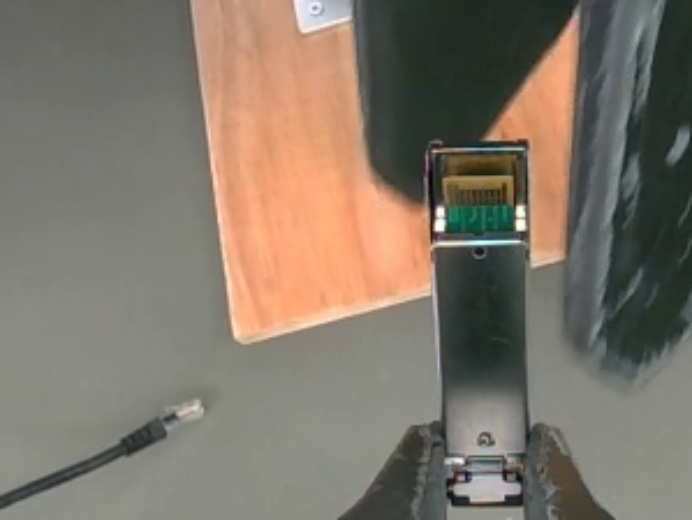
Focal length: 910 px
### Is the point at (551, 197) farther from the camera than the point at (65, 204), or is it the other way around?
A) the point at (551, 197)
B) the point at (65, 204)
B)

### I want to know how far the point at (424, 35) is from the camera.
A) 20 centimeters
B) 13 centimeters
B)

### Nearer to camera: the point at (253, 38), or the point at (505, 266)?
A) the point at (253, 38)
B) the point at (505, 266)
B)

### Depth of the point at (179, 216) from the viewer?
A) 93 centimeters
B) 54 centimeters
B)

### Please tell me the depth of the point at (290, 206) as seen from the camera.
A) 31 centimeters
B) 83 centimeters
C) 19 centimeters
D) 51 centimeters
D)

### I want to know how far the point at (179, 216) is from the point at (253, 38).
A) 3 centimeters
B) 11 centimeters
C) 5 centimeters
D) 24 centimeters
B)

